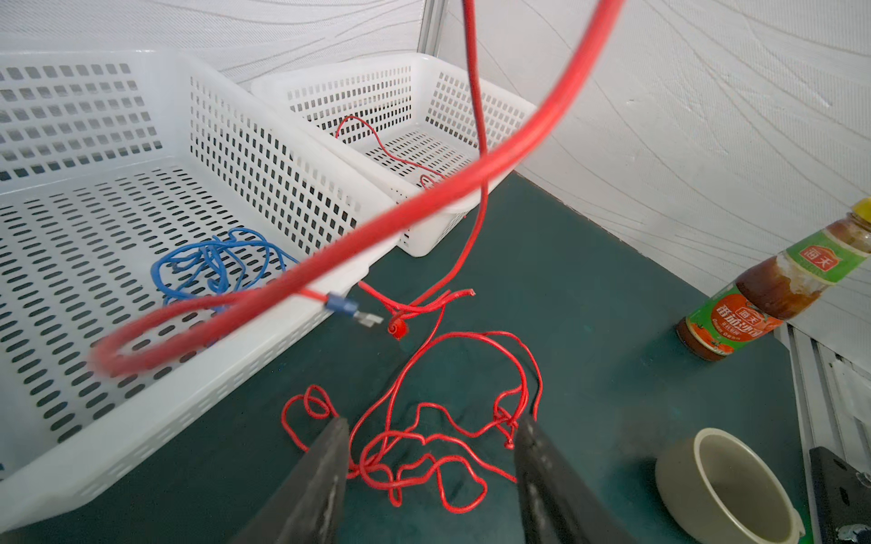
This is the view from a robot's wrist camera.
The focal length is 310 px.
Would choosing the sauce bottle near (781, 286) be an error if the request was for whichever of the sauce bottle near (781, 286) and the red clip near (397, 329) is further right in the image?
No.

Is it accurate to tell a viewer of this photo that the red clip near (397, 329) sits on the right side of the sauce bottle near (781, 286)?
No.

